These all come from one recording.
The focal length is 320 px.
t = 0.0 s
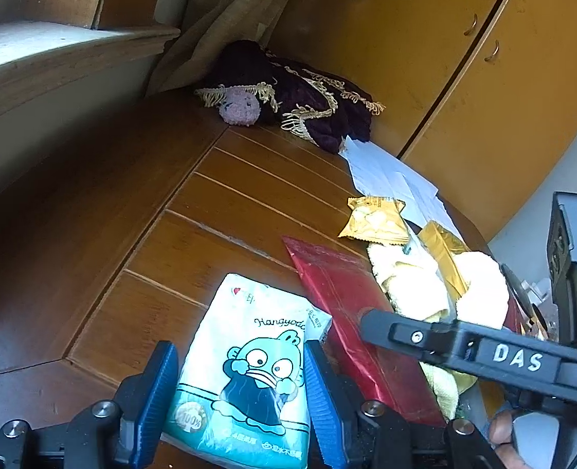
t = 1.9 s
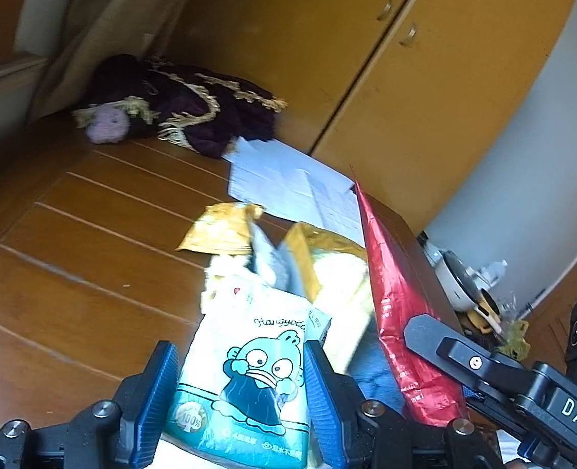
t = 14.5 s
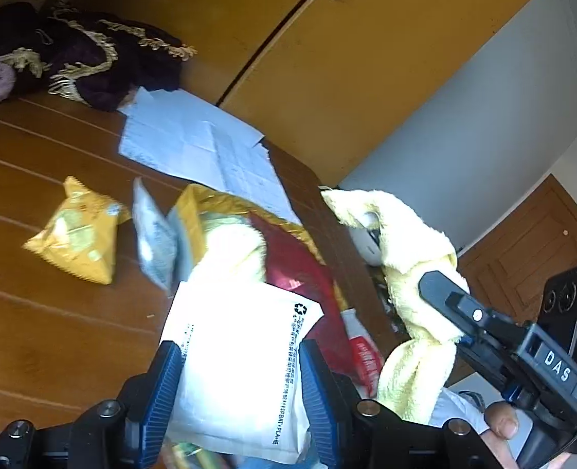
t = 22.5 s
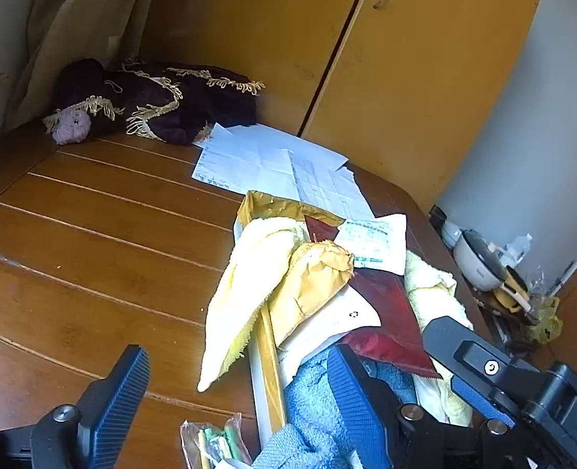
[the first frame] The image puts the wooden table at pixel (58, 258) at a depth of 0.136m.
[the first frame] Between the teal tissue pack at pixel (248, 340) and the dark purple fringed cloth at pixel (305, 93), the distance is 0.442m.
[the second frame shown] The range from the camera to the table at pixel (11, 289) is 0.150m.
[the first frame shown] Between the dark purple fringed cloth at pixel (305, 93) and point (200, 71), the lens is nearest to point (200, 71).
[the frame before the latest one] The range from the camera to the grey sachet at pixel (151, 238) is 0.207m.
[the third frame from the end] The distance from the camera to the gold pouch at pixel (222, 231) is 0.269m.
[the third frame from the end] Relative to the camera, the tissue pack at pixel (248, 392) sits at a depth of 0.096m.
